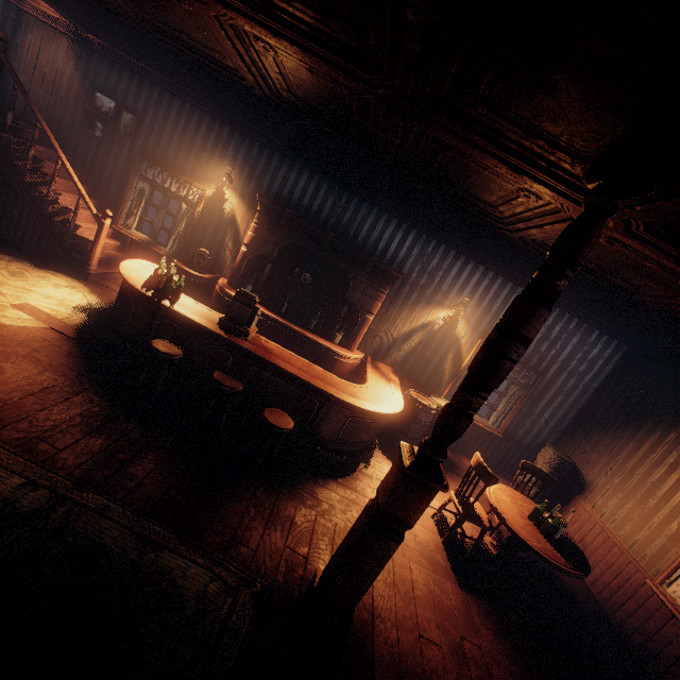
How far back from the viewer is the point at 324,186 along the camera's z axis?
6812 mm

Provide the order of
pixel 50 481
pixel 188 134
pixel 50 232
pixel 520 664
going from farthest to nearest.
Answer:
pixel 188 134
pixel 50 232
pixel 520 664
pixel 50 481

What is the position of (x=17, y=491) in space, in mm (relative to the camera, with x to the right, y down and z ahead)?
(-2430, 1141, 2562)

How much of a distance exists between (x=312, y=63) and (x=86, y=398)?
4.04 m

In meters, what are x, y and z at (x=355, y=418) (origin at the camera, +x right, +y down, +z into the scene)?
(0.22, 1.12, 4.88)

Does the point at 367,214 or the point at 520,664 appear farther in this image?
the point at 367,214

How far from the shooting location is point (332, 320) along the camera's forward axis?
734cm

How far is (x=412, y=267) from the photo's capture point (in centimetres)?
700

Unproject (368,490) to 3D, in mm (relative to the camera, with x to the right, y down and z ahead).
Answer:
(398, 2123, 4801)

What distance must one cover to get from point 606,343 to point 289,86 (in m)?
7.44

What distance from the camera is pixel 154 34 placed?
14.3 feet

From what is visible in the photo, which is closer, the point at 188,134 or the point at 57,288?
the point at 57,288

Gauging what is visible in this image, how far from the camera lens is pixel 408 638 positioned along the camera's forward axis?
3104 millimetres

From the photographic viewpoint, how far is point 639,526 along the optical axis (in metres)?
5.17

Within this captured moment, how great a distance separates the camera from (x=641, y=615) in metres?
4.57

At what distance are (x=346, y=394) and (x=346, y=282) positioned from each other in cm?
301

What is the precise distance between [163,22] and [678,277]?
5918 millimetres

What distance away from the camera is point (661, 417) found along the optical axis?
5684mm

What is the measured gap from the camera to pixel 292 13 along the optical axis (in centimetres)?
231

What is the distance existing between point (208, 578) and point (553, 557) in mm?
3847

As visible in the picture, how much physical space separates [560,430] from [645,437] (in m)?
1.79

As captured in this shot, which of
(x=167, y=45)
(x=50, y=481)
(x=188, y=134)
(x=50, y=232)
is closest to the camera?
(x=50, y=481)

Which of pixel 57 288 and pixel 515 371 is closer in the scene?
pixel 57 288
